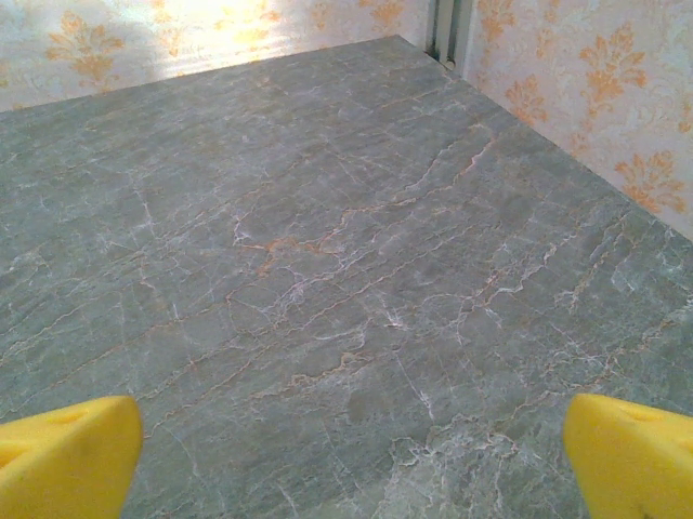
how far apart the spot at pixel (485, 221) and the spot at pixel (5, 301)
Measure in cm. 26.0 centimetres
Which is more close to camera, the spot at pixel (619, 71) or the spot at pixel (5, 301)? The spot at pixel (5, 301)
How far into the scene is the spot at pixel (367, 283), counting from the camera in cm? 21.4 centimetres
